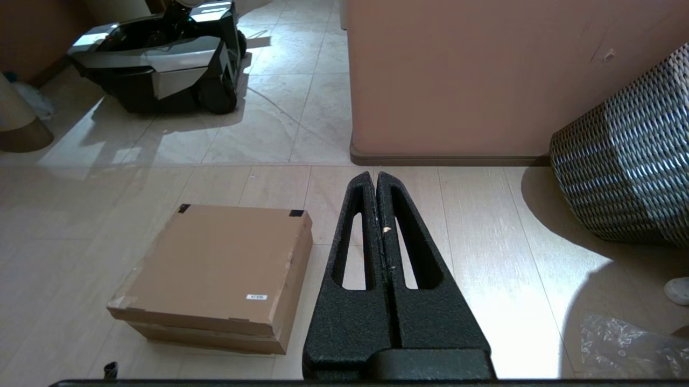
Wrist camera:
Where along the depth axis is point (121,186), counting from the camera (cm)? Answer: about 115.2 cm
Estimate the camera's range to point (579,324). Measure in cm. Answer: about 73.8 cm
Estimate the real-world distance between point (121,186) and point (569,358). Measure in cm. Answer: about 133.4 cm
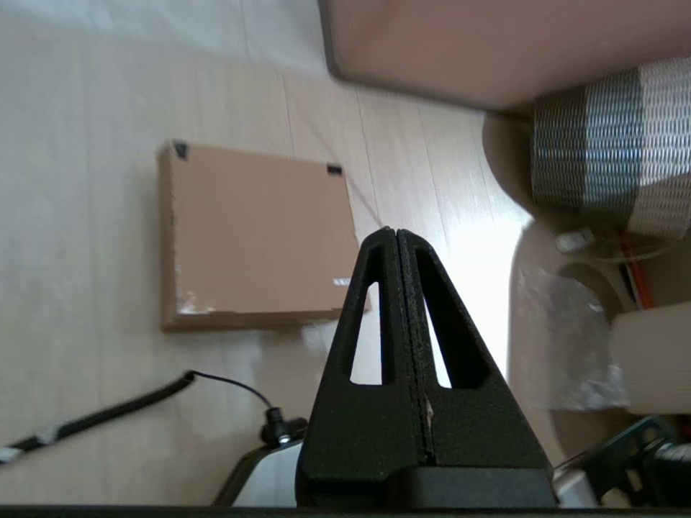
Where along the depth axis is point (466,80), counting from the camera (cm)? Answer: about 123.3 cm
Estimate the camera's range to point (426,106). Measure in cm. Answer: about 135.8 cm
Estimate the real-world distance between point (215,352) and point (426,106). Measure in cm. Answer: about 91.9 cm
